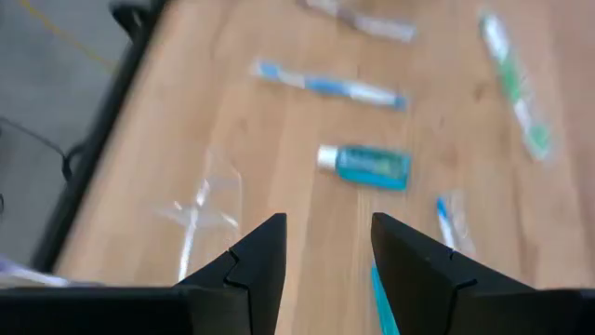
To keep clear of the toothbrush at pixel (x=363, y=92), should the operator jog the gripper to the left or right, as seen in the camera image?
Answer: left
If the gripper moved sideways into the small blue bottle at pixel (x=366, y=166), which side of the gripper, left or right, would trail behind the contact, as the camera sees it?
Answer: left
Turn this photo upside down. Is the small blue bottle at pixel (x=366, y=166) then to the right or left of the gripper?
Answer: left
